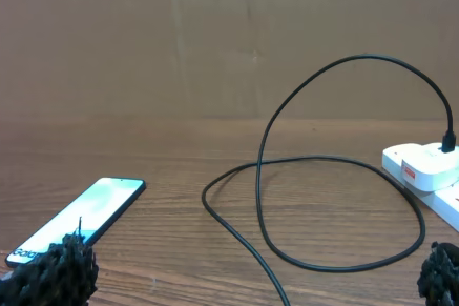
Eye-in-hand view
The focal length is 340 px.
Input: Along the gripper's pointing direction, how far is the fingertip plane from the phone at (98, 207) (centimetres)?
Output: 26.9 centimetres.
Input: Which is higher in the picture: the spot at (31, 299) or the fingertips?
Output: The fingertips.
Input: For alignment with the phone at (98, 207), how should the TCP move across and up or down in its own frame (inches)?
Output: Left by 8.2 inches and down by 7.3 inches.
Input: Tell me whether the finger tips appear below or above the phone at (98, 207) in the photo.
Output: Below.
